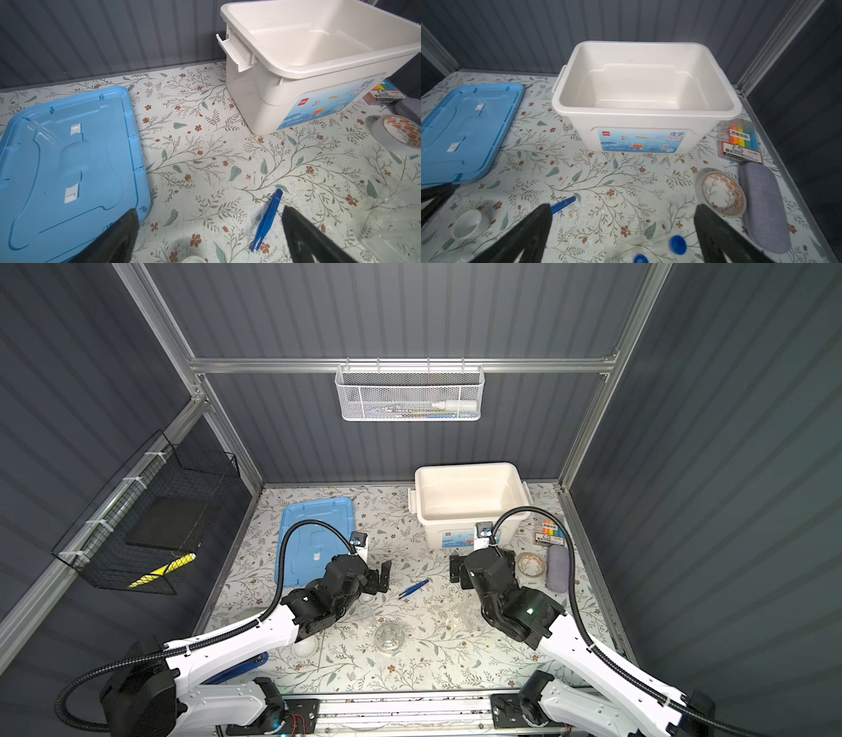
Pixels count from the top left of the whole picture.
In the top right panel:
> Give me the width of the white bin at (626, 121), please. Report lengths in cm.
About 32.5 cm.
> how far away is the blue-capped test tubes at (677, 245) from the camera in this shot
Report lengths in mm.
I'd estimate 277 mm.
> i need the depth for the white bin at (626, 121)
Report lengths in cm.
About 26.6 cm from the camera.
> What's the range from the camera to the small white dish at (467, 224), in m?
0.280 m.
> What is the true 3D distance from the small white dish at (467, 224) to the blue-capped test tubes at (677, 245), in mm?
Somewhere around 401 mm.
